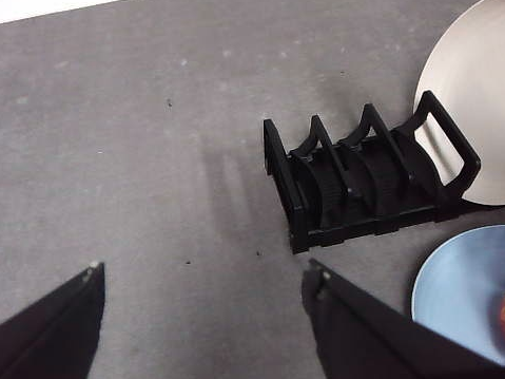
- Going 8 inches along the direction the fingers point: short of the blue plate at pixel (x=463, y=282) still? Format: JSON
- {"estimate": true}
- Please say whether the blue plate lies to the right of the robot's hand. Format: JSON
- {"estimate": true}
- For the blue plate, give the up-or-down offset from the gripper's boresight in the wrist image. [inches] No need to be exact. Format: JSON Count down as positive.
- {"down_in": 7}
